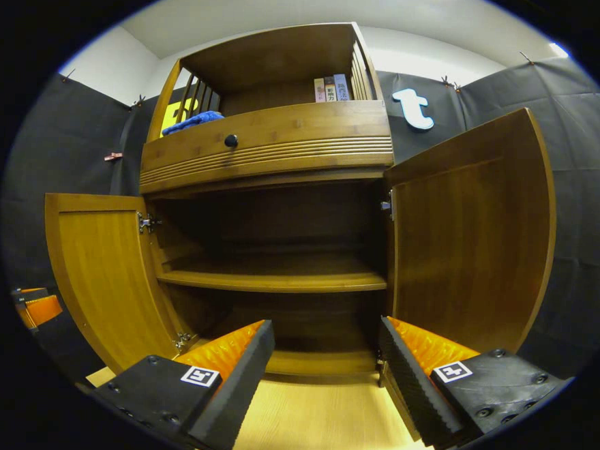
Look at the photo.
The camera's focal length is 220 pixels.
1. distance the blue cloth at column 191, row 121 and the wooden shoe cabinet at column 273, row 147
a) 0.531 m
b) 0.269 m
b
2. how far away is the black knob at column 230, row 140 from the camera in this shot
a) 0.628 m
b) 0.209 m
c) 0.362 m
c
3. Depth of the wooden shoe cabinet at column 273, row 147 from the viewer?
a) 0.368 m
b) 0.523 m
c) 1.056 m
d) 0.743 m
a
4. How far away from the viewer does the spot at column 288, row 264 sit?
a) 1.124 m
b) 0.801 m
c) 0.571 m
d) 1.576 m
c
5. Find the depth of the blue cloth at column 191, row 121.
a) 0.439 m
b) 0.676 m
a
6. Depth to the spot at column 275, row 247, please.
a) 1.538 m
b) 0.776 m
b
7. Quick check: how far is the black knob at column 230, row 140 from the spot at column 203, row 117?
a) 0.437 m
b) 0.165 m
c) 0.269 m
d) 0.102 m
b
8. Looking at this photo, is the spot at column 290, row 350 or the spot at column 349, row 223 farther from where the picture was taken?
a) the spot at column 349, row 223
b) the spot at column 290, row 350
a
